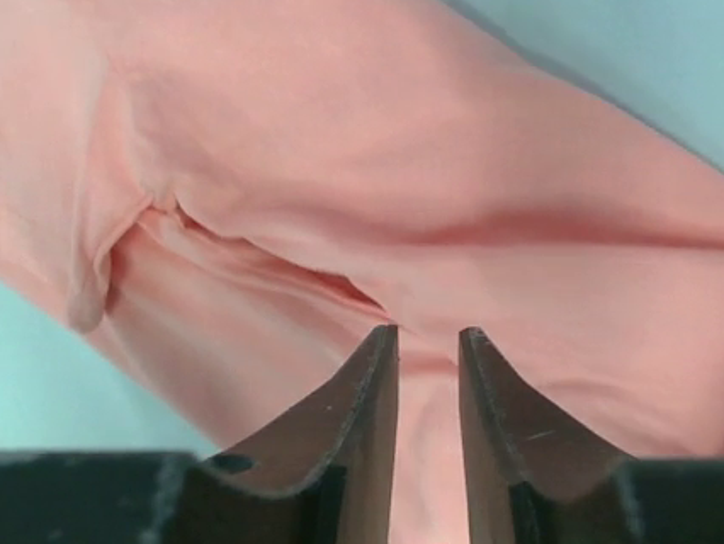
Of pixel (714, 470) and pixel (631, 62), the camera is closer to pixel (714, 470).
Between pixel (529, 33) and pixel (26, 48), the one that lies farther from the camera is pixel (26, 48).
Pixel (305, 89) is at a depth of 219mm.
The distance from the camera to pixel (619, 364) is 210mm.
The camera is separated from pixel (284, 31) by 216mm.
